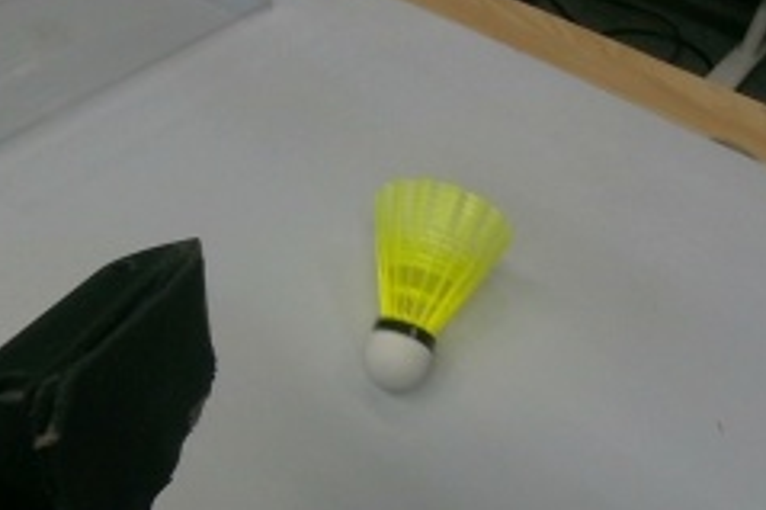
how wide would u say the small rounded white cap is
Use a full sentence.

For the small rounded white cap, the width is 0.028 meters.

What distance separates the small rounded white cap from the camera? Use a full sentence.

The small rounded white cap is at a depth of 0.273 meters.

